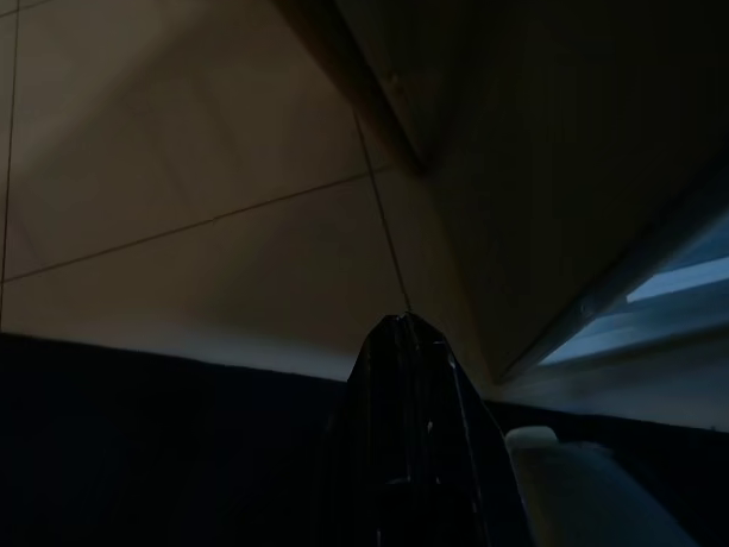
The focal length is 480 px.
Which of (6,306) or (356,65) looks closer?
(356,65)

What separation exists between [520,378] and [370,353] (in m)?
0.484

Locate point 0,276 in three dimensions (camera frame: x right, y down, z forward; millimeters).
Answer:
(-576, 5, 749)

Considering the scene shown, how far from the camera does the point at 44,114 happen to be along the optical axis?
0.821 meters

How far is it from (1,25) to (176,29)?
371mm

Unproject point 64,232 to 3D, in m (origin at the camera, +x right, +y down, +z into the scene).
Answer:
(-0.477, -0.065, 0.756)

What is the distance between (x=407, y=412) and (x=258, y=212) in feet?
2.159

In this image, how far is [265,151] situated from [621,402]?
0.584 metres

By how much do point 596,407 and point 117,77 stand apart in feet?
2.907

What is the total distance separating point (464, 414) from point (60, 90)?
994 millimetres

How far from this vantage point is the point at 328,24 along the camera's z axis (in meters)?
0.384

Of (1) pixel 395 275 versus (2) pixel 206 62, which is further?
(2) pixel 206 62

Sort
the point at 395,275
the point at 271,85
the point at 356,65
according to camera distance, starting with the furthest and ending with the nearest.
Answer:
the point at 271,85 > the point at 395,275 > the point at 356,65

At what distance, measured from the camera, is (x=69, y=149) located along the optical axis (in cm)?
79.4

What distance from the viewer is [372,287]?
2.045 ft

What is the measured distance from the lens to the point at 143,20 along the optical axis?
0.845 metres

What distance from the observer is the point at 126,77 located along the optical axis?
2.673ft

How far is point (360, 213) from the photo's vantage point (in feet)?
2.173

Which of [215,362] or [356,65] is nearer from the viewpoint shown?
[356,65]

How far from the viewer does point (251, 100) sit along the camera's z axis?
764mm

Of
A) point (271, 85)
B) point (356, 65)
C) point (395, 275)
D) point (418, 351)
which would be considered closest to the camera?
point (418, 351)

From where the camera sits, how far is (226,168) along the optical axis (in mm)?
739

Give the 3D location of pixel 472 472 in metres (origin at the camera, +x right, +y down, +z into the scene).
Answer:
(0.016, 0.029, 0.068)
